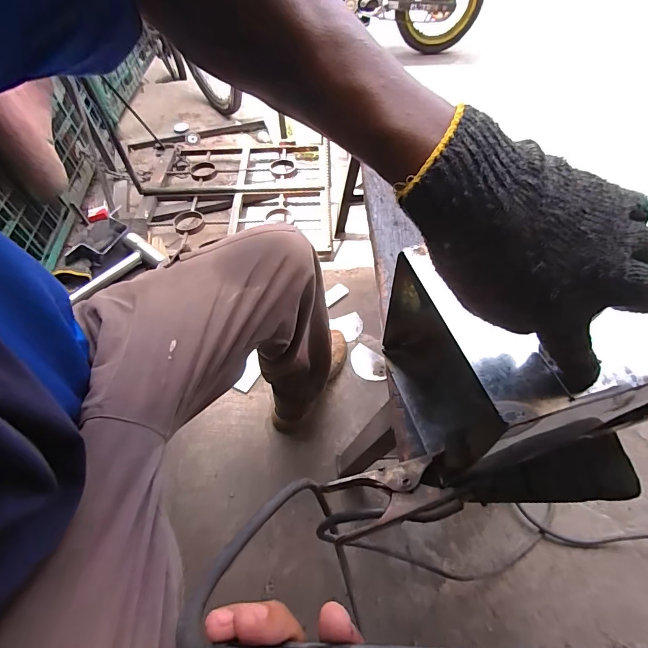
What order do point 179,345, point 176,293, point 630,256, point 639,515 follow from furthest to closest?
1. point 639,515
2. point 176,293
3. point 179,345
4. point 630,256

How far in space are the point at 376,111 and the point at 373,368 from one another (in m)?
0.778

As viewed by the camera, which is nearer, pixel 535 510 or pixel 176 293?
pixel 176 293

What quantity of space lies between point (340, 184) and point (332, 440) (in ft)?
3.571

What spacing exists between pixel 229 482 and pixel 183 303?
0.507 m

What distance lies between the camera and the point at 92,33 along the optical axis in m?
0.189

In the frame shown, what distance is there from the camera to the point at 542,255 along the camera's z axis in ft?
0.603

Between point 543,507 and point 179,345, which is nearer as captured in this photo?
point 179,345

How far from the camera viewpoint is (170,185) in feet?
4.512

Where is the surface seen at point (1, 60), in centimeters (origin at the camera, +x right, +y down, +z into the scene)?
(-15.6, -12.8, 17.7)

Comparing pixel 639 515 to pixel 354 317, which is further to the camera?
pixel 354 317

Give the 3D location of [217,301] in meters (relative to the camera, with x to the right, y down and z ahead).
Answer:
(-0.125, -0.026, 0.428)

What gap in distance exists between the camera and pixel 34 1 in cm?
16.9

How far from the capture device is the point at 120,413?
0.341 m

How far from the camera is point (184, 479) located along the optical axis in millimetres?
778

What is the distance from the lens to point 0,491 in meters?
0.202

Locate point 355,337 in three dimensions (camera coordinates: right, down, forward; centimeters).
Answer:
(8.5, 3.6, 99.0)

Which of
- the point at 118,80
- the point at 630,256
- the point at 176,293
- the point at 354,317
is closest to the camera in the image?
the point at 630,256

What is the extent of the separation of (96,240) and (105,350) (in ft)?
1.556

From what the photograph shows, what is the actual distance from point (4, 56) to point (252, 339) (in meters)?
0.319

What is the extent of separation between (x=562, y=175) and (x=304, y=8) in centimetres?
15.4

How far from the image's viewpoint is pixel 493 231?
0.600 feet

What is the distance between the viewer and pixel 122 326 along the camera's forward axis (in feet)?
1.371
